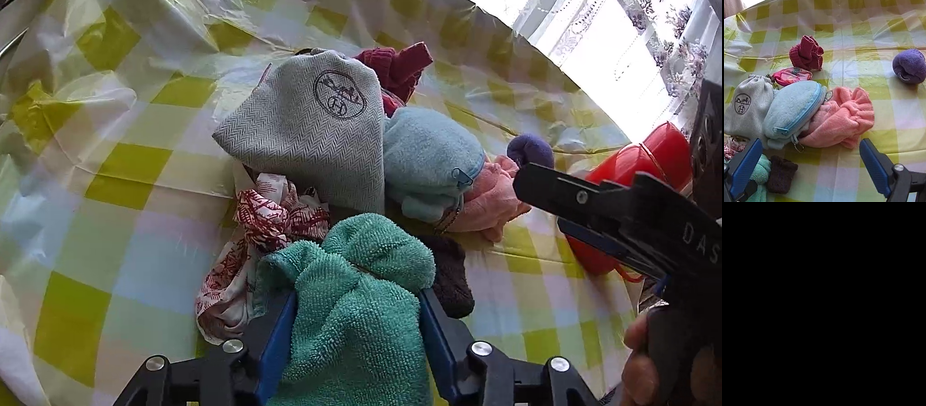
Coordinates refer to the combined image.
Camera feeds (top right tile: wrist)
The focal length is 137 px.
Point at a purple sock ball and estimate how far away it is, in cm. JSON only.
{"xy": [910, 66], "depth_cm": 18.1}
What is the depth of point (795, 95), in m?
0.18
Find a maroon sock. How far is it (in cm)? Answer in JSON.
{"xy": [808, 54], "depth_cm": 26.4}
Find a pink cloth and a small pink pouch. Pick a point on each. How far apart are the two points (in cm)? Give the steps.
Pink cloth: pixel (842, 124), depth ≈ 15.1 cm
Small pink pouch: pixel (792, 75), depth ≈ 25.2 cm
Difference in the image plane ≈ 10.3 cm
Depth difference = 25.2 - 15.1 = 10.1 cm
Straight-line distance = √(difference in the image plane² + depth difference²) = √(10.3² + 10.1²) = 14.4 cm
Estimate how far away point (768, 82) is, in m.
0.23
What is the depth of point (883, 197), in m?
0.12
